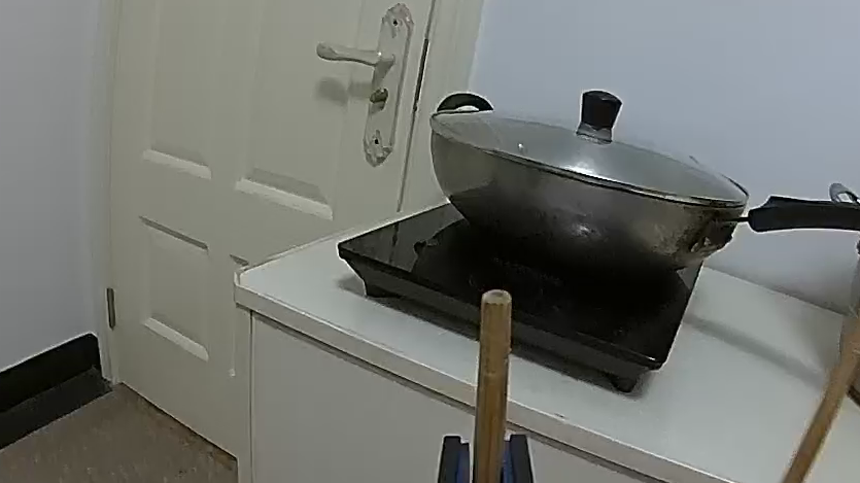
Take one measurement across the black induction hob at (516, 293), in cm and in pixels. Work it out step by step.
Actual size ≈ 27.9 cm
Opposite edges: (338, 250), (676, 332)
Apparent size = √((676 - 338)² + (332 - 250)²) = 348 px
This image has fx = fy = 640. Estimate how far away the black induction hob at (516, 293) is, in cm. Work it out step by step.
Depth = focal length × actual size / apparent size = 640 × 27.9 / 348 = 51.3 cm
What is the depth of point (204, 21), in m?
1.077
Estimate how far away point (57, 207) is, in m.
1.298
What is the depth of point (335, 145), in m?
1.028
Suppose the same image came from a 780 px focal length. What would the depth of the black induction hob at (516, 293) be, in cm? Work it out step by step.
Depth = focal length × actual size / apparent size = 780 × 27.9 / 348 = 62.5 cm
